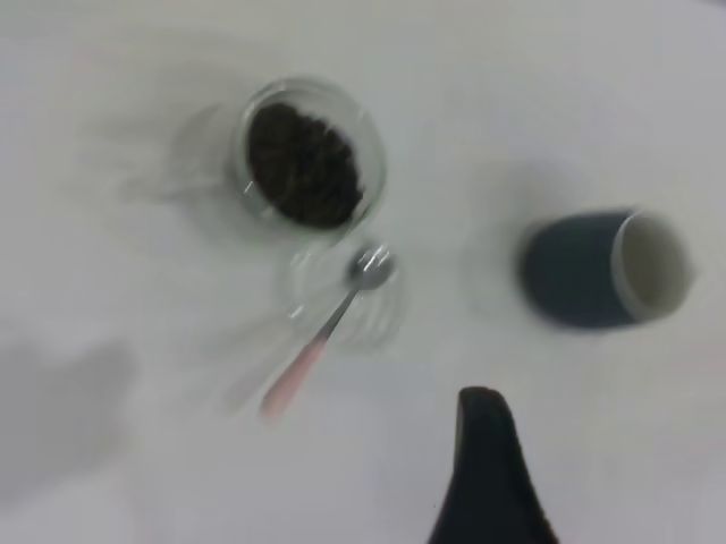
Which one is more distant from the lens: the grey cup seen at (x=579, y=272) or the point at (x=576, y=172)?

the point at (x=576, y=172)

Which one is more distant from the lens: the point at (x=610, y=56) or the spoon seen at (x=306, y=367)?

the point at (x=610, y=56)

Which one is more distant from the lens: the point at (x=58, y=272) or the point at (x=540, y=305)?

the point at (x=540, y=305)

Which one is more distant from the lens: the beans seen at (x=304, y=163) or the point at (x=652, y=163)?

the point at (x=652, y=163)

